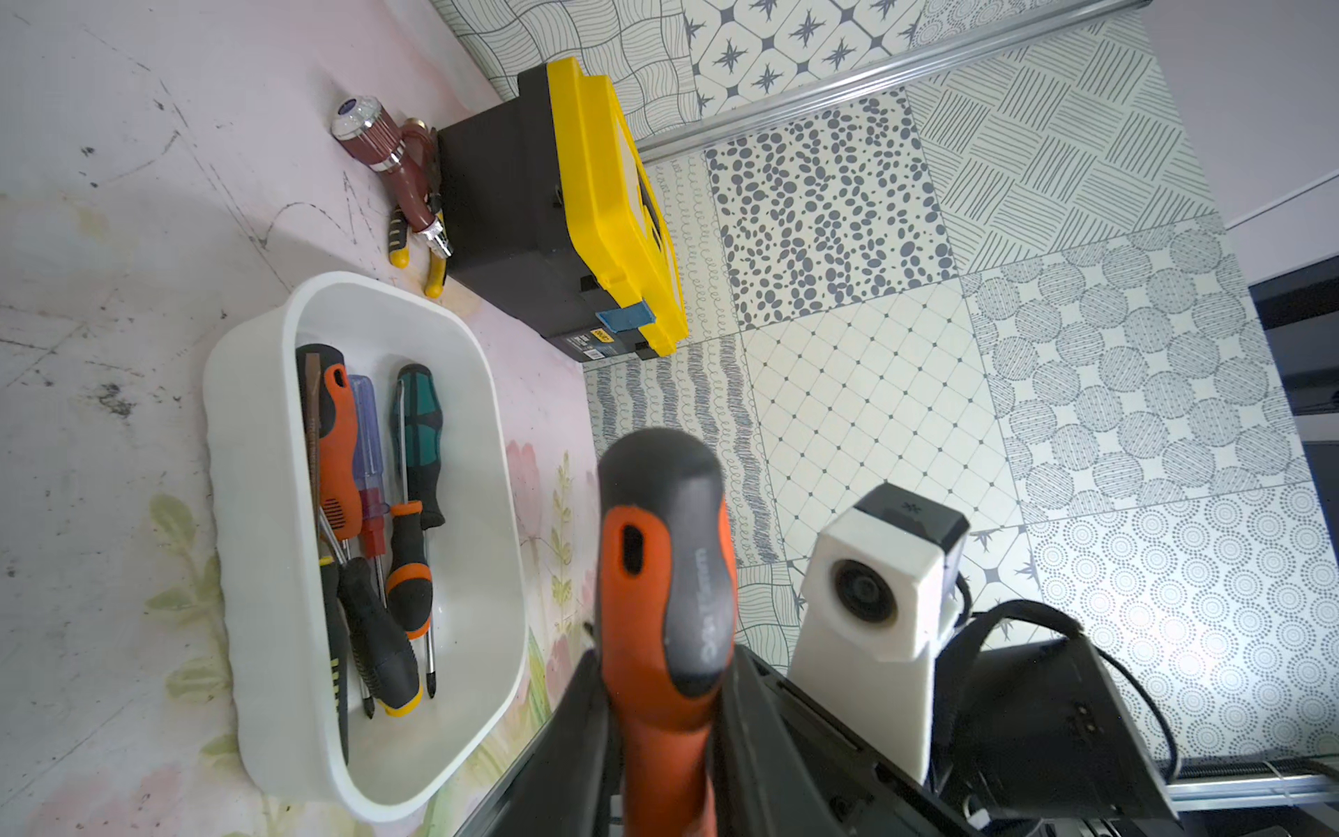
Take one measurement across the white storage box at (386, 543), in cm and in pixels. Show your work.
Actual span ≈ 16.5 cm
Endpoints: (221, 560), (516, 531)
Span in the image = √((516 − 221)² + (560 − 531)²) = 296 px
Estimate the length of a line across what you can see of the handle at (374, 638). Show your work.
Actual span ≈ 8.8 cm
Endpoints: (339, 568), (411, 712)
Span in the image = √((411 − 339)² + (712 − 568)²) = 161 px
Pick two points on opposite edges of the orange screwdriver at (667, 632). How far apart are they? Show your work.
Actual span ≈ 2.2 cm
Endpoints: (596, 632), (733, 632)
Span in the image = 733 − 596 = 137 px
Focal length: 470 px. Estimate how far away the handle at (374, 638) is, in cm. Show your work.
Depth = focal length × actual span / span in the image = 470 × 8.8 / 161 = 25.7 cm
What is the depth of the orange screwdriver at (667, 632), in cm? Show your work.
Depth = focal length × actual span / span in the image = 470 × 2.2 / 137 = 7.5 cm
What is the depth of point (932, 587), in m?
0.137
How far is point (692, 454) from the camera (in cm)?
7.5
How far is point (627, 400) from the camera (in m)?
0.841
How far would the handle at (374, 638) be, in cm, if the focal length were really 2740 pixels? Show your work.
Depth = focal length × actual span / span in the image = 2740 × 8.8 / 161 = 149.8 cm
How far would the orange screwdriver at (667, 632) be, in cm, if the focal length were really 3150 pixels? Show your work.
Depth = focal length × actual span / span in the image = 3150 × 2.2 / 137 = 50.6 cm
